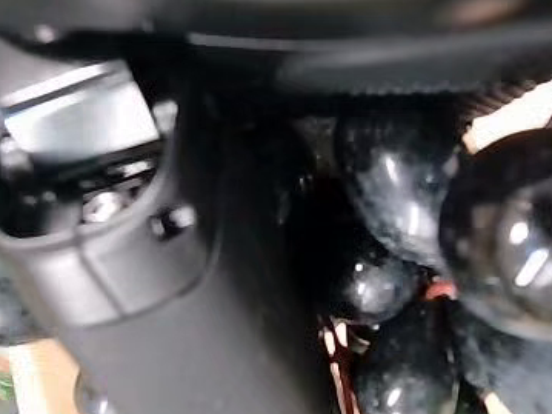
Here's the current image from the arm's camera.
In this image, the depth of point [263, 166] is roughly 8.0 centimetres.
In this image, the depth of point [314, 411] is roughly 7.8 centimetres.
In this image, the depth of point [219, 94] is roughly 6.8 centimetres.
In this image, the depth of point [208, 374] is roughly 6.6 centimetres.
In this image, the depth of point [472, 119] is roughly 7.5 centimetres.
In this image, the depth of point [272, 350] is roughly 7.0 centimetres.
